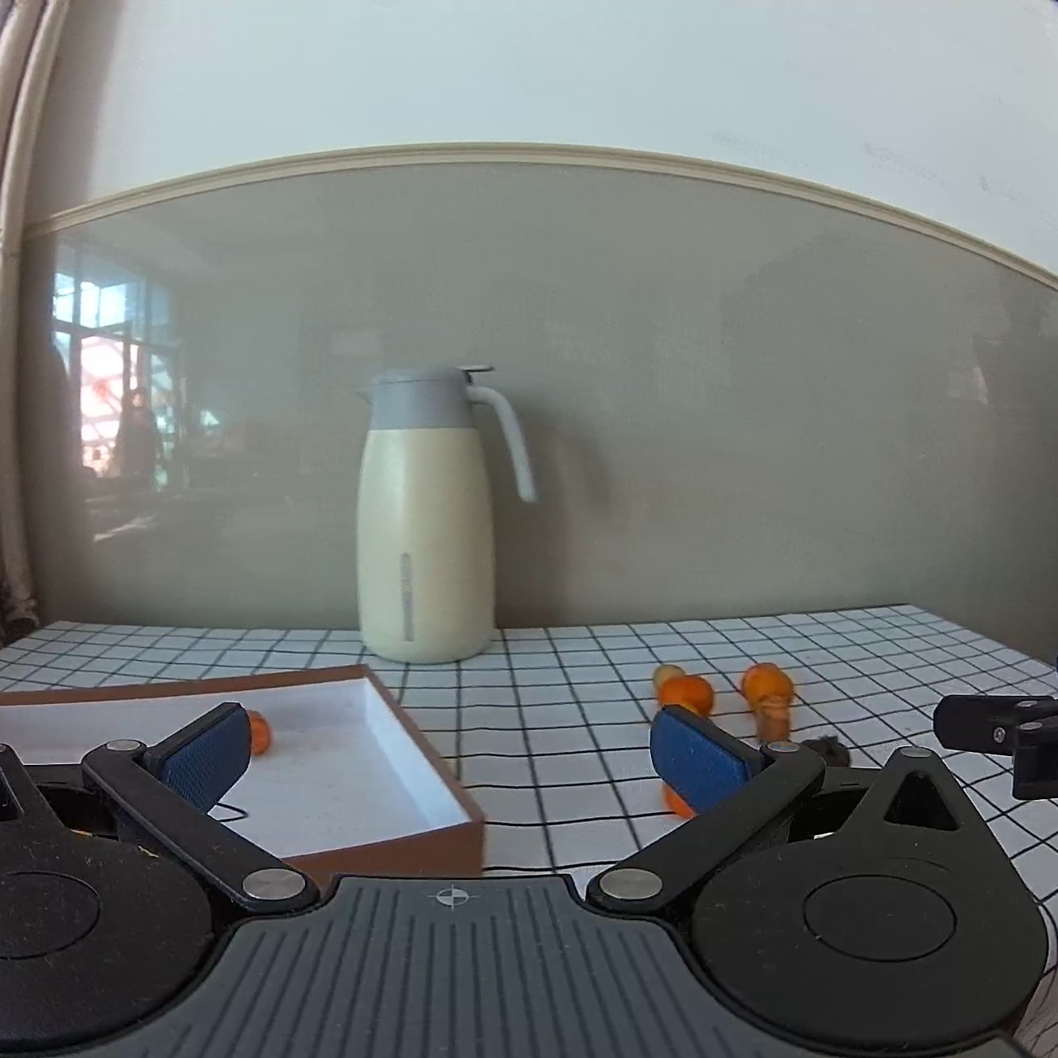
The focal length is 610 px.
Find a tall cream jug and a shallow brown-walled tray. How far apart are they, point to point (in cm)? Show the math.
Tall cream jug: at (423, 483), depth ≈ 53.2 cm
Shallow brown-walled tray: at (351, 791), depth ≈ 34.2 cm
Offset across the image ≈ 20.8 cm
Depth offset = 53.2 - 34.2 = 19.0 cm
Total distance = sqrt(offset across the image^2 + depth offset^2) = sqrt(20.8^2 + 19.0^2) = 28.2 cm
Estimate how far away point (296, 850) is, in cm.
28.5
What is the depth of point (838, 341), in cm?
62.9
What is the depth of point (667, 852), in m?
0.07
